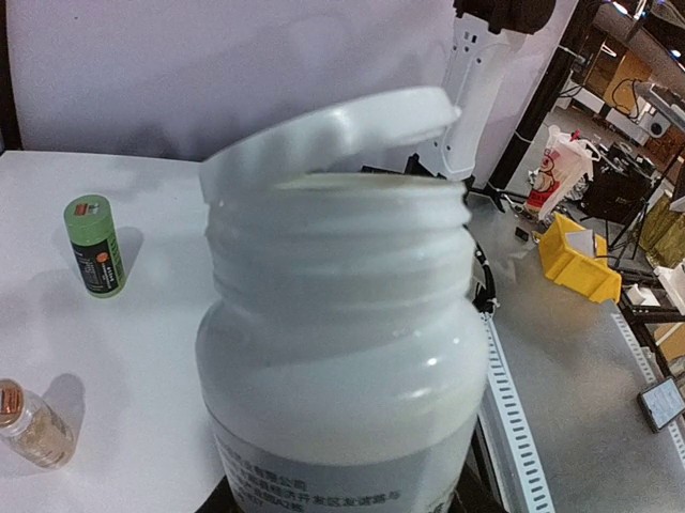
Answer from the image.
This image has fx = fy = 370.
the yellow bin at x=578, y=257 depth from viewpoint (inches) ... 20.4
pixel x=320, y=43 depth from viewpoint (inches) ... 19.9
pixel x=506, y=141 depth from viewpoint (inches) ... 26.0
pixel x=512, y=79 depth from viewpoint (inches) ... 22.2
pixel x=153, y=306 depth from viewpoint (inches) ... 14.3
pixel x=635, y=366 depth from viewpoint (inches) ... 18.6
